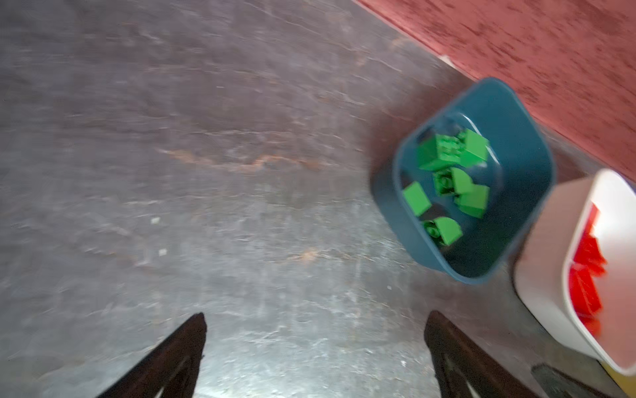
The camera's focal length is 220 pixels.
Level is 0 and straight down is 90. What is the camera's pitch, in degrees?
70
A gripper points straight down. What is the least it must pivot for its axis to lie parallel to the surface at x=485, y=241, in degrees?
6
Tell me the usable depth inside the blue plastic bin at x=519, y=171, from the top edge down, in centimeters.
6.3
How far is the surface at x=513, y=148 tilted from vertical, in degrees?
6
